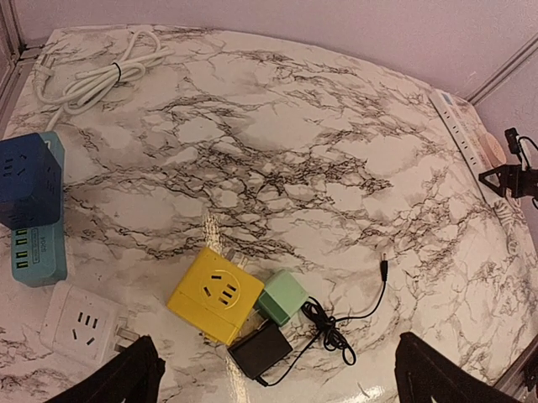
[request] Scanning the gripper left-to-right across the camera view, does it line up with the teal power strip after or before crossing where it is now?
[reply] before
[request] Held up as a printed transparency and seen from its reverse side, which side of the black adapter would the blue cube socket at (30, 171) be on, right or left?
[reply] right
[request] If this scene were split into depth-ordered layers for compositing, would the layer for the blue cube socket sit above the layer for the black adapter?
[reply] yes
[request] Which would survive longer if the image were gradually cropped from the left: the blue cube socket or the black adapter?
[reply] the black adapter
[request] If a perception system reported the teal power strip's side relative to the gripper in the camera view without error, which side would it report, right or left?
[reply] left
